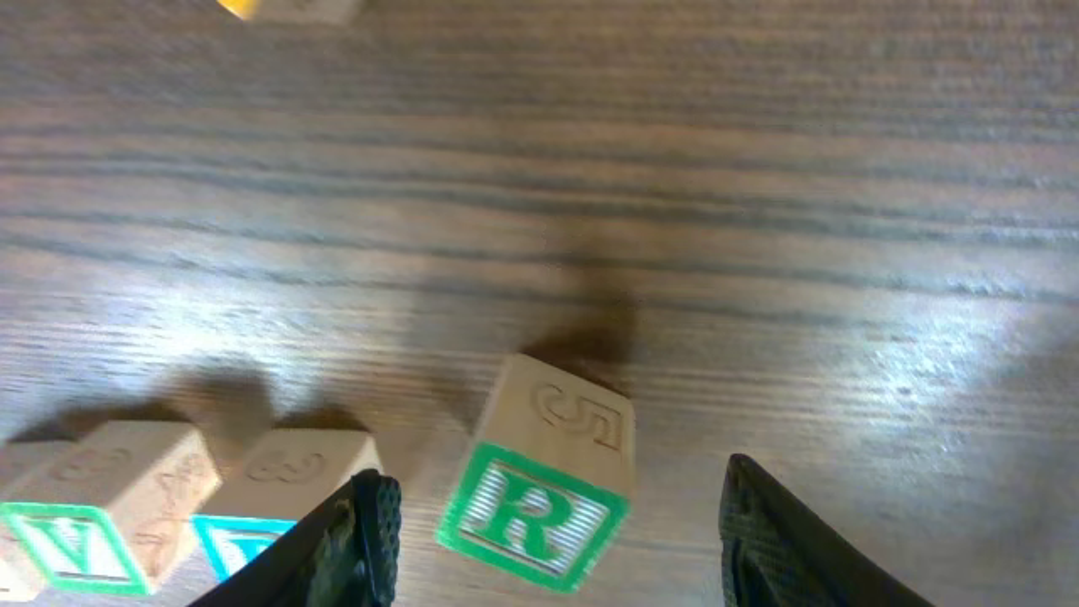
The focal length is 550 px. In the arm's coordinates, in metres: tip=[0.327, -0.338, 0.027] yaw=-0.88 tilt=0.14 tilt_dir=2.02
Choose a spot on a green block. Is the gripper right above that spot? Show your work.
Green block: pixel (530, 521)
Going straight down, the gripper lands at: (539, 478)
Error right in the image ≈ -0.001 m
Error up in the image ≈ -0.011 m
Image right, in the arm's axes = (cos(yaw), sin(yaw)) = (cos(-0.88), sin(-0.88)) = (0.637, -0.771)
Image up, in the arm's axes = (-sin(yaw), cos(yaw)) = (0.771, 0.637)
Move = error right × image right + error up × image up = -0.001 × (0.637, -0.771) + (-0.011) × (0.771, 0.637) = (-0.009, -0.006) m
Goal = tip + move = (0.327, -0.338) + (-0.009, -0.006) = (0.318, -0.344) m
Distance to move = √((-0.009)² + (-0.006)²) = 0.011 m
Lined up (within 0.02 m)? 0.011 < 0.02, so yes
